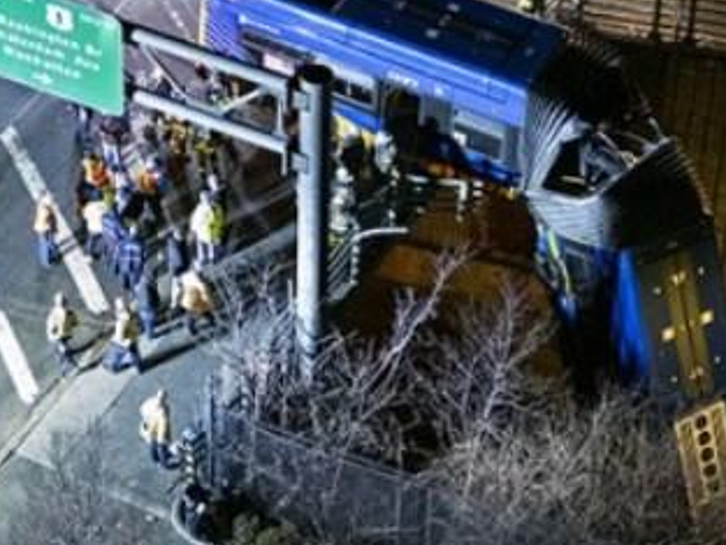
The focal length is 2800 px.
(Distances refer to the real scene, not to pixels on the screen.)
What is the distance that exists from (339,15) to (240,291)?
16.2 feet

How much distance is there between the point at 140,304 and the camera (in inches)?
1744

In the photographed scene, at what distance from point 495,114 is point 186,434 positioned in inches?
285

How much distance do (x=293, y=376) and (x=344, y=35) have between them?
739 centimetres

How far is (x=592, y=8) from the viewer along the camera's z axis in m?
46.4

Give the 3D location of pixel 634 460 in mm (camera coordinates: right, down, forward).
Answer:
(3775, 2617, 39393)

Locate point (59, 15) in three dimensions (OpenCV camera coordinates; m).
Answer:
(-3.95, -3.35, 36.12)

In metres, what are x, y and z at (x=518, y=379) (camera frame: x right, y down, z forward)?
(2.25, 1.54, 40.80)

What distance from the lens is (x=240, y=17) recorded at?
154 feet

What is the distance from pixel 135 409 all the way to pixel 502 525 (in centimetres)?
823

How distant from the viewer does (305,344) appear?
39.5 m

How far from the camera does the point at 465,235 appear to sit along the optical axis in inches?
1752

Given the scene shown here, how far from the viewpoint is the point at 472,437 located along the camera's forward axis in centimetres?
3865

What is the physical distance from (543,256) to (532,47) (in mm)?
3342

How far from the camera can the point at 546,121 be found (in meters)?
42.4

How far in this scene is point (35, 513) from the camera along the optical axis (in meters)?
39.4

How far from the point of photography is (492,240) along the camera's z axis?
1752 inches

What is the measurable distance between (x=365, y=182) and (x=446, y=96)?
1.99m
